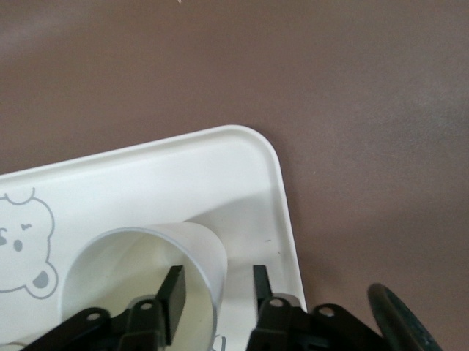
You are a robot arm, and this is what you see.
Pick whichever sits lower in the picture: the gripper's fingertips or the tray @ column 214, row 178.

the gripper's fingertips

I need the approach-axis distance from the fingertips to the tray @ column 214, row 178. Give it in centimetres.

around 4.8 cm

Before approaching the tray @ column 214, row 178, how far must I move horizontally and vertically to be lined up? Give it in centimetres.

left: 0.5 cm, then up: 5.3 cm

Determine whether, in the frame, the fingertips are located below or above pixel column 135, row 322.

above

